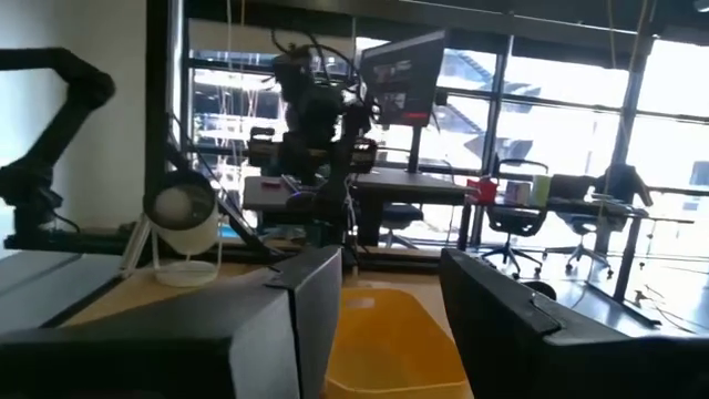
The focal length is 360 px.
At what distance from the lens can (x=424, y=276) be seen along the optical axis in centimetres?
77.8

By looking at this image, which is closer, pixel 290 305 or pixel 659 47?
pixel 290 305

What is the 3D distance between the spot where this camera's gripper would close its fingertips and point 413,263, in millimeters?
726

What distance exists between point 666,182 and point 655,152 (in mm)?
339

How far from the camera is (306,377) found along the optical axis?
0.068 m

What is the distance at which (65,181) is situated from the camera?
10.222 ft

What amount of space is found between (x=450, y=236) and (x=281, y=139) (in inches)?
125.63

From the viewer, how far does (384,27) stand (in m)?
3.207

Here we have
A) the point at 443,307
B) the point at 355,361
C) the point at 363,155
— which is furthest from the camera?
the point at 443,307

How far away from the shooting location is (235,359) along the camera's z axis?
0.039m

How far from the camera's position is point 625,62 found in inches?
135.62

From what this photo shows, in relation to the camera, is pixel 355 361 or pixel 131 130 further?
pixel 131 130

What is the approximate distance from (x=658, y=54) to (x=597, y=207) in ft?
7.141

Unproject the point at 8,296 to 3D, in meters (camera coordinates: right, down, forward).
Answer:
(-0.519, 0.142, 0.524)

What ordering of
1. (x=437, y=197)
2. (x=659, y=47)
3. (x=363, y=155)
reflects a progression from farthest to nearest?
(x=659, y=47)
(x=437, y=197)
(x=363, y=155)

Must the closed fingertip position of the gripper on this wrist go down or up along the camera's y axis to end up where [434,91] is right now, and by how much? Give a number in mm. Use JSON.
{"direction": "up", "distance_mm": 356}

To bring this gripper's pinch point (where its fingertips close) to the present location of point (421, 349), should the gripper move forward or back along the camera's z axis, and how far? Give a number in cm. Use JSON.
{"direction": "forward", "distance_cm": 33.4}

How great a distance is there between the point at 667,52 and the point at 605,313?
264.9cm

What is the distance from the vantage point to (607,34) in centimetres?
326.7

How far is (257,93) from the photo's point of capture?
131.80 inches

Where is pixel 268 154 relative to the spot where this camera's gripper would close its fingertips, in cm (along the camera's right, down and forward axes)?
(-13.7, -7.9, 38.0)

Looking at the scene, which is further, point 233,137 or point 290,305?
point 233,137

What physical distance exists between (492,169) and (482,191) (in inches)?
41.15

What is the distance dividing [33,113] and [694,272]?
593.8 cm

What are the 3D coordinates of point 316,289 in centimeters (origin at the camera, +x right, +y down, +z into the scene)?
(-1.0, 2.0, 7.9)

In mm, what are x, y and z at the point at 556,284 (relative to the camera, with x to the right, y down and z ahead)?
(1716, 748, 3160)

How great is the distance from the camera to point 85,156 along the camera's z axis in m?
3.107
